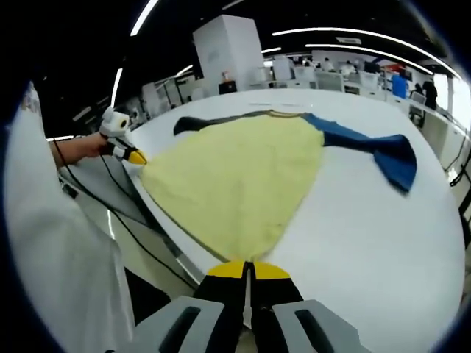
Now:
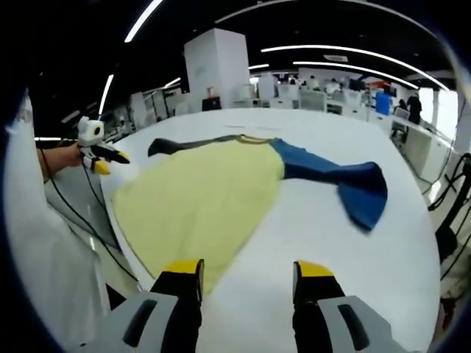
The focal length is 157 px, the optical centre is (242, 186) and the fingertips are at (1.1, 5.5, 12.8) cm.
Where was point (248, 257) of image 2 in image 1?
[305, 216]
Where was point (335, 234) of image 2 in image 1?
[381, 193]
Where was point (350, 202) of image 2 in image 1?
[387, 168]
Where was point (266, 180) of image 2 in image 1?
[308, 148]
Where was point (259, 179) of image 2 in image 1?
[301, 148]
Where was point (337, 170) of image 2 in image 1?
[371, 139]
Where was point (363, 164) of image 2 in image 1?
[393, 136]
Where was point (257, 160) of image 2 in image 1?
[294, 130]
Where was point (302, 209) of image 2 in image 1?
[348, 172]
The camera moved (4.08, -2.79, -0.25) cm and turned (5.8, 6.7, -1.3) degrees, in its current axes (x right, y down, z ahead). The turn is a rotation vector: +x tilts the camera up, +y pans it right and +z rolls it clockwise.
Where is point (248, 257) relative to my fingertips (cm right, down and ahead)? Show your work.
Match in image 1: (305, 216)
Lens distortion: too large to triangulate
Estimated depth ~ 14.4 cm
Right of the camera ~ 0.6 cm
Down from the camera ~ 7.0 cm
From the fingertips = (right, down, depth) - fingertips = (0.6, 7.0, 14.4) - (1.1, 5.5, 12.8) = (-0.5, 1.5, 1.6) cm
Between the fingers? no
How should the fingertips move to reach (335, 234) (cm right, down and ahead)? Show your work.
Match in image 1: (381, 193)
Lens distortion: too large to triangulate
Estimated depth ~ 14.9 cm
Right of the camera ~ 10.6 cm
Down from the camera ~ 5.4 cm
From the fingertips = (right, down, depth) - fingertips = (10.6, 5.4, 14.9) - (1.1, 5.5, 12.8) = (9.5, -0.1, 2.1) cm
Between the fingers? no
